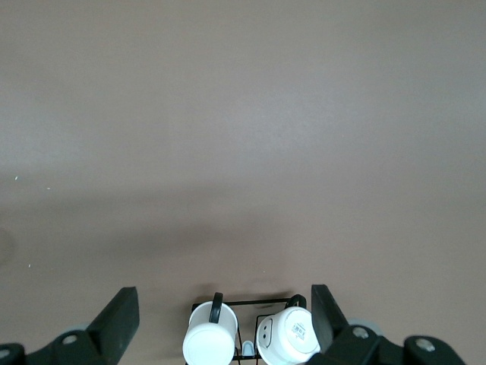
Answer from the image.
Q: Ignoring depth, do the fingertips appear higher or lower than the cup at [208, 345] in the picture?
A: higher
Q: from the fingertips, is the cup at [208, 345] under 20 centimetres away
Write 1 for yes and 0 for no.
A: 0
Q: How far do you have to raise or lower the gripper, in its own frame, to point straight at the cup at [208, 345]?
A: 23.8 centimetres down
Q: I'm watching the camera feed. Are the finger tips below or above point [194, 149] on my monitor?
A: below
